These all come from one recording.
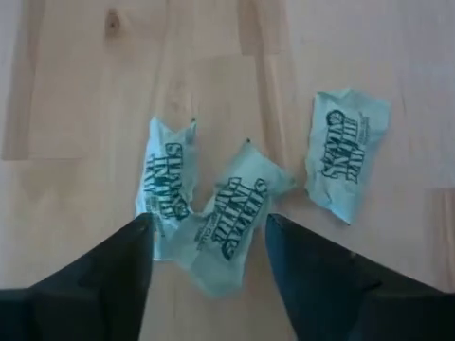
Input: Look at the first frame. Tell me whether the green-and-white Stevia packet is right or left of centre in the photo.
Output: right
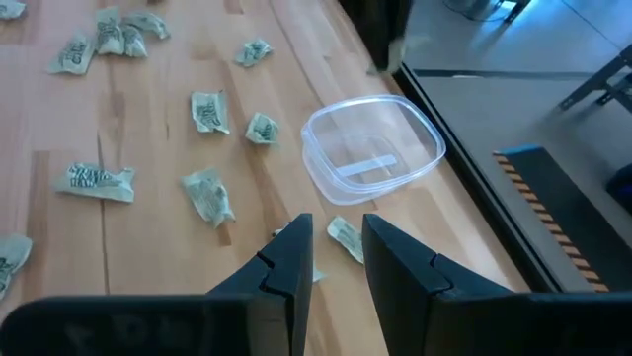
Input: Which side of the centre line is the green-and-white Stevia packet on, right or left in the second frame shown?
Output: left
